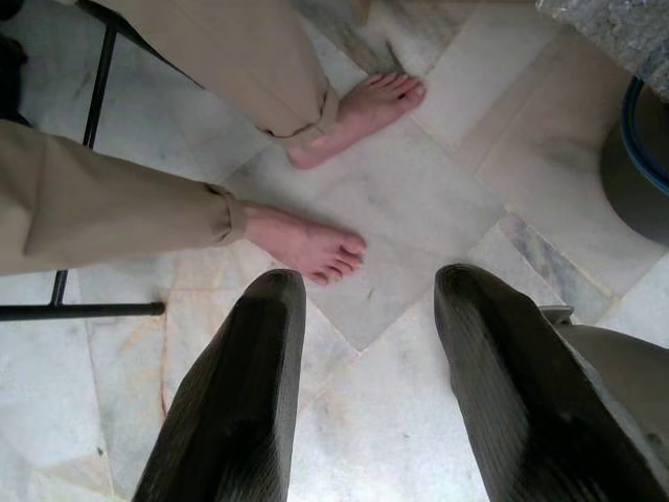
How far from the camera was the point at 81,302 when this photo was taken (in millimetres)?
792

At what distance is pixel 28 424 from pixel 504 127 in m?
0.996

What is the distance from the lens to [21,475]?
817mm

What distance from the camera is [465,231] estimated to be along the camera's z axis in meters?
0.642

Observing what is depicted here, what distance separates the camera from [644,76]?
1.138ft

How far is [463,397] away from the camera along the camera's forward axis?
85 millimetres

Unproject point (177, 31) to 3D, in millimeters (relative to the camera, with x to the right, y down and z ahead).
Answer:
(-120, -163, 316)

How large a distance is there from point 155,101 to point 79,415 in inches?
23.39

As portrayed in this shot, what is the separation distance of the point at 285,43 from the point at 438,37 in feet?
1.199

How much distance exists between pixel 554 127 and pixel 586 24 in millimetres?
302

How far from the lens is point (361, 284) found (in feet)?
2.201

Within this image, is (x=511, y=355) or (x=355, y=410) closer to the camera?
(x=511, y=355)

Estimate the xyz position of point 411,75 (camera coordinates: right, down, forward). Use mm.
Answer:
(112, -274, 668)

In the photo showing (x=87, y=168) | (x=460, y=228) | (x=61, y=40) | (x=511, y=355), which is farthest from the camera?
(x=61, y=40)

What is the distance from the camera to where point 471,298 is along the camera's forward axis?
7.9 cm

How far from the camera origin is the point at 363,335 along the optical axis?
666 millimetres

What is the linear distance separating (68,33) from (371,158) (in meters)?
0.692

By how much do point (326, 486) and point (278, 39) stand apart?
2.056 feet

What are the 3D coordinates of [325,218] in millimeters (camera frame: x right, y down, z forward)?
(-21, -54, 687)

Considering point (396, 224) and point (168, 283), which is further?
point (168, 283)

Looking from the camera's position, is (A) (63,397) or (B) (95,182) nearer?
(B) (95,182)

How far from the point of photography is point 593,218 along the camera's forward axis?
0.604 meters

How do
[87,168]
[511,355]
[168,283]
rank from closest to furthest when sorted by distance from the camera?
[511,355] → [87,168] → [168,283]
